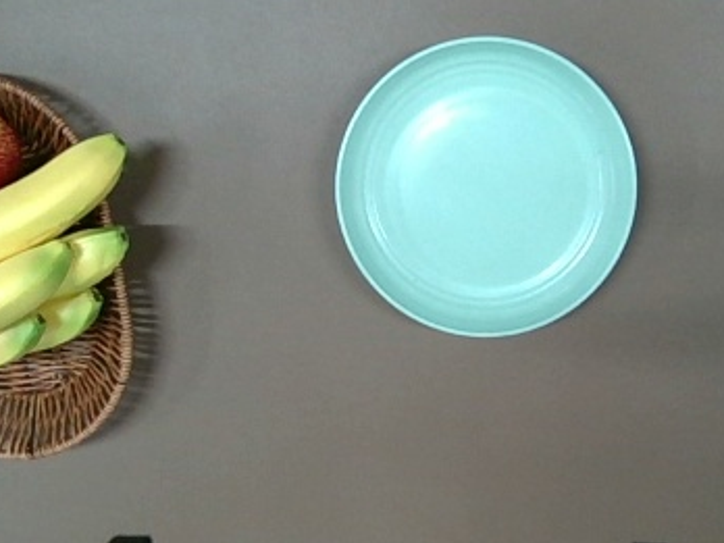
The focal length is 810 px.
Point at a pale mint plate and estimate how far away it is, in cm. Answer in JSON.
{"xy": [485, 171], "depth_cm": 54.9}
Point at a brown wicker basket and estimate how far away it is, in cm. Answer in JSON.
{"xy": [36, 406], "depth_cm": 60.5}
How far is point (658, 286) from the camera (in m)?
0.566
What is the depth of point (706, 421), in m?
0.586
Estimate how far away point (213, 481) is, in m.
0.624
